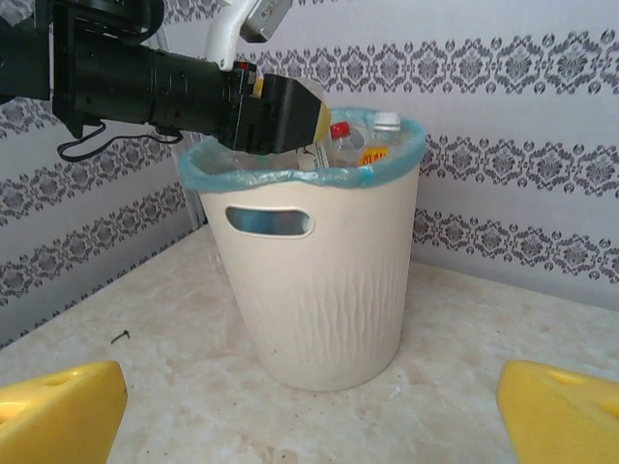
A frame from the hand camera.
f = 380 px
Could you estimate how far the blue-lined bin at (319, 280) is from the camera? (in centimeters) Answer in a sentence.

The blue-lined bin at (319, 280) appears at a camera distance of 36.9 cm.

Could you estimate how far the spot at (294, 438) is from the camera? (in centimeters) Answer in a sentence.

The spot at (294, 438) appears at a camera distance of 43.8 cm.

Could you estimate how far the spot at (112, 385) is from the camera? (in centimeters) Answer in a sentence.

The spot at (112, 385) appears at a camera distance of 8.9 cm.

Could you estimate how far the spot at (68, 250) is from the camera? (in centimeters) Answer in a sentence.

The spot at (68, 250) appears at a camera distance of 74.6 cm.

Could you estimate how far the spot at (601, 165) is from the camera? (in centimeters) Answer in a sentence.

The spot at (601, 165) appears at a camera distance of 49.9 cm.

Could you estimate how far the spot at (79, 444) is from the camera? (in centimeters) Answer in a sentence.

The spot at (79, 444) appears at a camera distance of 7.7 cm.

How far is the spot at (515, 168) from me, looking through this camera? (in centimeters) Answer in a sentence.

The distance between the camera and the spot at (515, 168) comes out to 55.8 cm.

